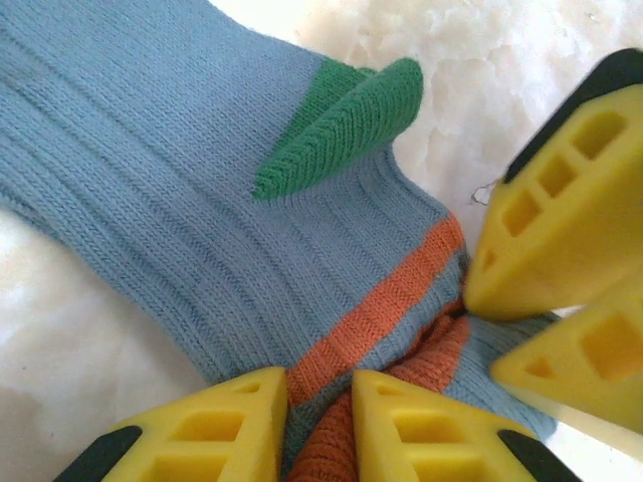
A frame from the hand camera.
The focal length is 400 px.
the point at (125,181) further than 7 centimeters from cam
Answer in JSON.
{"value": true}
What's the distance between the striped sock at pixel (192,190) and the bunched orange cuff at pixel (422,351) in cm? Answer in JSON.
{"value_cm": 6.9}
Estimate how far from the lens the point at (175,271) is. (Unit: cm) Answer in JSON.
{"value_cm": 8.8}
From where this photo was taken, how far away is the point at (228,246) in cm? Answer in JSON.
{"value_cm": 9.3}
